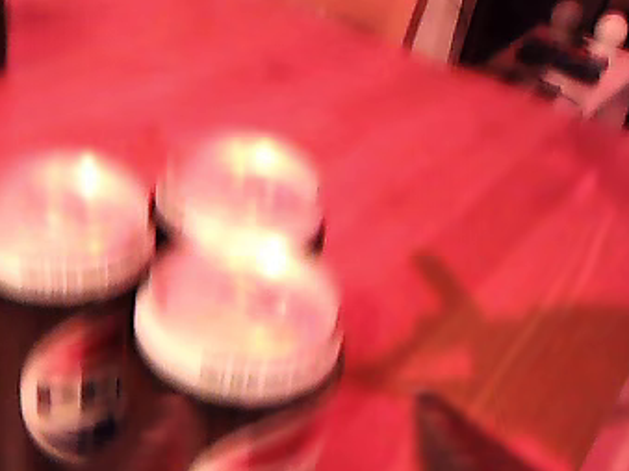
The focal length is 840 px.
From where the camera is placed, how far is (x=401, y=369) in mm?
404

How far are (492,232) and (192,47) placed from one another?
0.314 meters

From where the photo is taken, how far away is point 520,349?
0.439 metres

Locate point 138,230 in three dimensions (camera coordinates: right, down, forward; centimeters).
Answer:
(-5.5, -0.1, 25.7)

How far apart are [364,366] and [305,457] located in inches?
6.53

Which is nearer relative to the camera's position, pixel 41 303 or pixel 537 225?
pixel 41 303

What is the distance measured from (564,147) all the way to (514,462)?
1.997 feet

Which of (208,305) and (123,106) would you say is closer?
(208,305)

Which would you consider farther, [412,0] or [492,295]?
[412,0]

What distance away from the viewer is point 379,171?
57.9 centimetres

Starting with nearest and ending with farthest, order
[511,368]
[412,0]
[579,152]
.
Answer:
[511,368], [579,152], [412,0]

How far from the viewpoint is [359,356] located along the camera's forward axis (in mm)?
405

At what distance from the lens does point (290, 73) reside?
0.697 metres

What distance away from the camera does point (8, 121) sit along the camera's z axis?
530 mm

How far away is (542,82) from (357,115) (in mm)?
1403

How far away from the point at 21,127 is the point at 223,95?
163 millimetres

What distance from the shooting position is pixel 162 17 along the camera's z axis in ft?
2.462

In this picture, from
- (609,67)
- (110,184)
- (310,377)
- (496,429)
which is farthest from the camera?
(609,67)

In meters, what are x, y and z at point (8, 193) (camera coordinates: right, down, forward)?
(-0.095, -0.013, 0.256)

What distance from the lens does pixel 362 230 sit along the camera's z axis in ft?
1.660

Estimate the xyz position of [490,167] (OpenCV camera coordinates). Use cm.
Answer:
(12.8, -4.9, 61.9)

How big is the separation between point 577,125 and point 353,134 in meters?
0.223

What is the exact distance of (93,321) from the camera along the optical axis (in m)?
0.245
